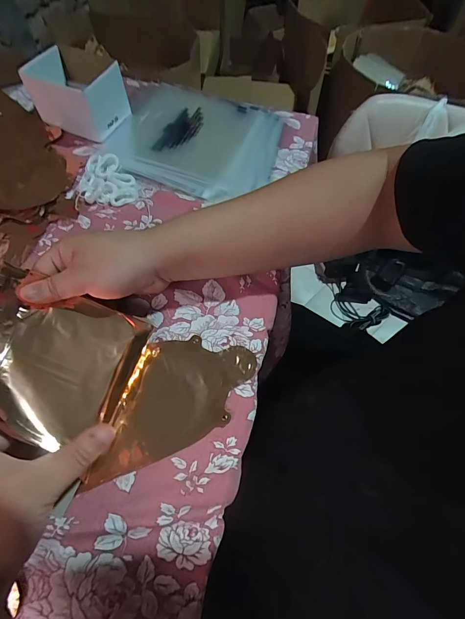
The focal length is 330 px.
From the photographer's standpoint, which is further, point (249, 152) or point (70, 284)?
point (249, 152)

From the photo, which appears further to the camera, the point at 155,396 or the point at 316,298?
the point at 316,298

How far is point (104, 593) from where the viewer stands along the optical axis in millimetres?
262

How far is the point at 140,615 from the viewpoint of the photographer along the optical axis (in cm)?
25.4

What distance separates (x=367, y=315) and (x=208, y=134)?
20.18 inches

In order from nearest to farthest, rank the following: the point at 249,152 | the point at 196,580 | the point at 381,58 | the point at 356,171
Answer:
the point at 196,580
the point at 356,171
the point at 249,152
the point at 381,58

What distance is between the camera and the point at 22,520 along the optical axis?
8.36 inches

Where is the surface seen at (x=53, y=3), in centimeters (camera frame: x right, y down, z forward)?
(-65.5, -112.2, 120.4)

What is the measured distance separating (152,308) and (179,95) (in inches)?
16.05

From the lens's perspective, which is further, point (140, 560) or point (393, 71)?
point (393, 71)

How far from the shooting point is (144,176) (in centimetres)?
48.2

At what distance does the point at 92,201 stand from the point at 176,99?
256 millimetres

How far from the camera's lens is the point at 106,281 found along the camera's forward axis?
313mm

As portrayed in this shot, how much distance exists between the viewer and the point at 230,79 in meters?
1.366

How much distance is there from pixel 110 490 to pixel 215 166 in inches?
16.95

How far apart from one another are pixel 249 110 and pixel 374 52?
3.222 feet

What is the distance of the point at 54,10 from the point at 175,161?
129.0cm

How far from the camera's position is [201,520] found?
28.6cm

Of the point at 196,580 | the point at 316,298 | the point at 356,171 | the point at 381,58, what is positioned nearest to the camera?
the point at 196,580

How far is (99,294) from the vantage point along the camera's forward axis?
318 millimetres

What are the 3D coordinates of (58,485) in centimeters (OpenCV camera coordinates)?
(-12.4, 12.6, 23.5)

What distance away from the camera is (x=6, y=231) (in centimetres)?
42.9

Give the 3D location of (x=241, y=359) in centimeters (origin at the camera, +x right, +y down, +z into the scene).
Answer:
(1.0, 5.4, 35.9)
